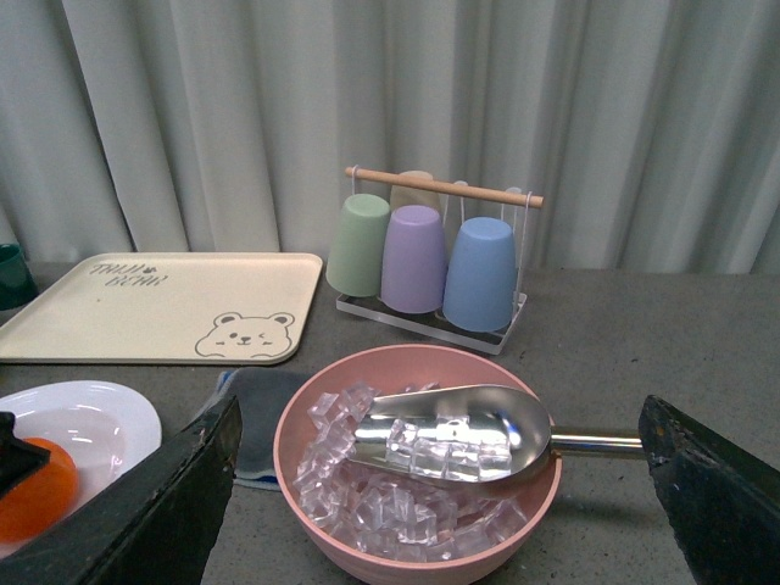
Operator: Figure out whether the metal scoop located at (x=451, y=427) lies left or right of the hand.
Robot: right
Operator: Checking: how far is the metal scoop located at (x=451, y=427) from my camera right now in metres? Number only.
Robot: 0.359
